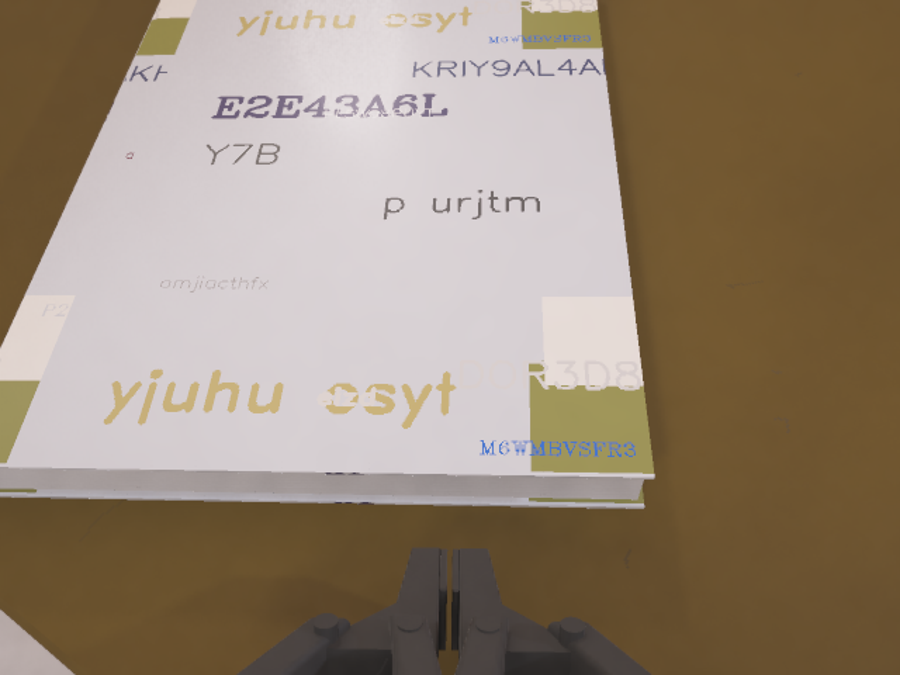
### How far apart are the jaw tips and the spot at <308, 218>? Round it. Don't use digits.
five inches

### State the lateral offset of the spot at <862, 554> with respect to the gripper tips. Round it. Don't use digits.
right by four inches

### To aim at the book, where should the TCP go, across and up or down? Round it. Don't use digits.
left by one inch, up by two inches

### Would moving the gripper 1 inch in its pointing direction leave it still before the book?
yes

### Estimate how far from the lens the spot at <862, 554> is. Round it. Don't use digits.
seven inches

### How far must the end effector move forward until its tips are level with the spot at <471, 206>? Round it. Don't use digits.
three inches

